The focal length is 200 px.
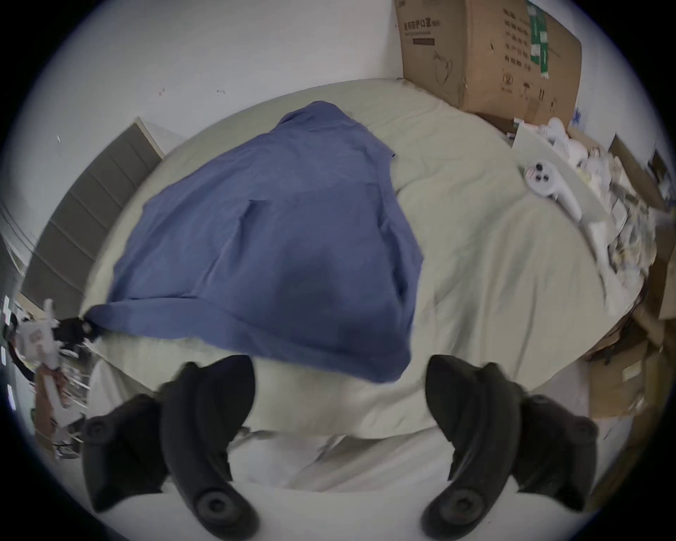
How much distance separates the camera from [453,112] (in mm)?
352

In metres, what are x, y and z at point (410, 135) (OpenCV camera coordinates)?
(0.133, -0.248, 0.298)

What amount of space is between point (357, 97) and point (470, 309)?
2.185 feet

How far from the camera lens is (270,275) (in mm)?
203

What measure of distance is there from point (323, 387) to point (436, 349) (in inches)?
3.89

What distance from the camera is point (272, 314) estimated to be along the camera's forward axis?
7.19 inches

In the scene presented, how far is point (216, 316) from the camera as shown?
19.2 cm

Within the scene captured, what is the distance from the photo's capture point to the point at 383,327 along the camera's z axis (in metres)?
0.158

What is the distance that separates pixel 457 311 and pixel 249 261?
8.64 inches

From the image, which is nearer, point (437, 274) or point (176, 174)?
point (437, 274)

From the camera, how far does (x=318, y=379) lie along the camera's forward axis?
153mm

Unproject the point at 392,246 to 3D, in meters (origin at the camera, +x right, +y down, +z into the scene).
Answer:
(0.054, -0.025, 0.192)

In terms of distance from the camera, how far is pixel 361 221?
0.711ft

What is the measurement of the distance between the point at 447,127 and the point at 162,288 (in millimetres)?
600

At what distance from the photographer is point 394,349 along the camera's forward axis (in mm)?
147

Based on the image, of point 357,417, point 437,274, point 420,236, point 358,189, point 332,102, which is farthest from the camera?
point 332,102

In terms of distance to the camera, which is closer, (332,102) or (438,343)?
(438,343)

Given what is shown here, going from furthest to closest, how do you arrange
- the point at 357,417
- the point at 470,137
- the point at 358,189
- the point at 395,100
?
the point at 395,100 > the point at 470,137 > the point at 358,189 > the point at 357,417

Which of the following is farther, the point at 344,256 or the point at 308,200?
the point at 308,200

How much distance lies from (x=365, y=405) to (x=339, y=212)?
0.657ft

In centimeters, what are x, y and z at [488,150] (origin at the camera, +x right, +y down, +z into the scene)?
(28.1, -22.3, 25.7)

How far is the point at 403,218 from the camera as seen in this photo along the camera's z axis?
0.670 ft

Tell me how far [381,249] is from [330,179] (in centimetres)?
13.6
